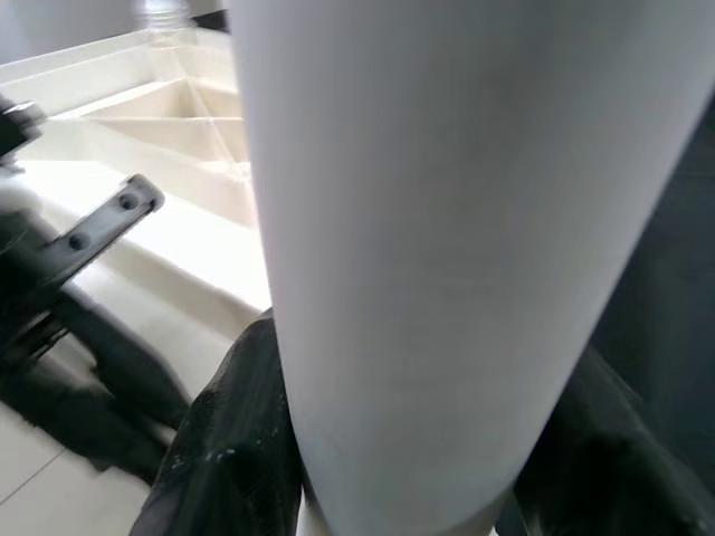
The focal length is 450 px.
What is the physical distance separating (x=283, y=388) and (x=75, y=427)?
125 mm

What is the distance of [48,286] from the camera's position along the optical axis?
6.44 inches

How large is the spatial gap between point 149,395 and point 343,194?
14.2 centimetres

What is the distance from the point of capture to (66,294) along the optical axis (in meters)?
0.168

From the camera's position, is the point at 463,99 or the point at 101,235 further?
the point at 101,235

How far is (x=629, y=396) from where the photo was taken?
60 millimetres

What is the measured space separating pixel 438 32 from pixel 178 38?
520mm

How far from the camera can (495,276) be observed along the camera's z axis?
5.2cm

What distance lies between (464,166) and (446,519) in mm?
46

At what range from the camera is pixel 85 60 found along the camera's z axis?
0.423 m

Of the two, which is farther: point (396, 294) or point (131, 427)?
point (131, 427)

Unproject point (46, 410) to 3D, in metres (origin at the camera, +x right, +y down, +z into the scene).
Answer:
(-0.106, 0.051, 0.153)

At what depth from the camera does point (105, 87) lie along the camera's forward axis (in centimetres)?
42.4

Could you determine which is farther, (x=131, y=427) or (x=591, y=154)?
(x=131, y=427)

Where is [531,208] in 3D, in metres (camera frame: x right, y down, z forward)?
(0.018, -0.006, 0.048)

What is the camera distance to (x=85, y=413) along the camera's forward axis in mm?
149

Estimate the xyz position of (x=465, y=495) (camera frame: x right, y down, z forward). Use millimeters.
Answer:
(14, 30, 58)

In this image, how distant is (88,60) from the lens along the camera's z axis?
42.4 cm

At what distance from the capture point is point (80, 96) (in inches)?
16.11

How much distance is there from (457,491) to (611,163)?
0.141 feet

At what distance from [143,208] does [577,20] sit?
0.587 ft
